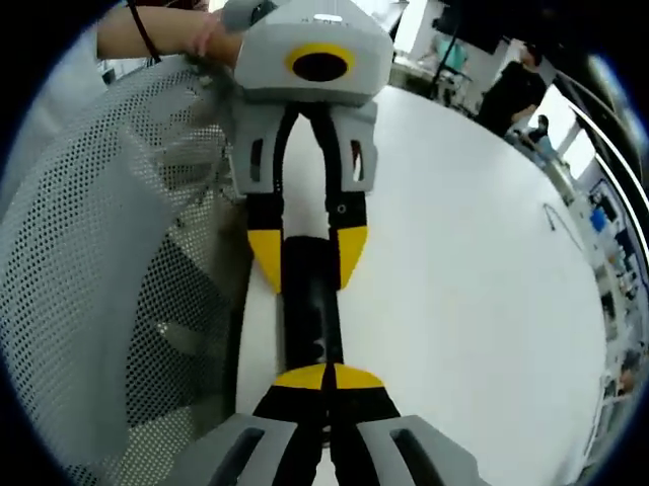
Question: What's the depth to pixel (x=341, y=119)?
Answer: 0.106m

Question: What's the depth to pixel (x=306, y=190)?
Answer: 0.207m

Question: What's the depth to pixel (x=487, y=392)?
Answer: 0.133m

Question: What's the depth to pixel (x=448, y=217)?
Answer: 0.224m

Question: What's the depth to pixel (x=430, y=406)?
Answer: 0.127m

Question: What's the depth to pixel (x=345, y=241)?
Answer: 0.138m

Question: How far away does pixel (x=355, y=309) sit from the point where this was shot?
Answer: 0.159m

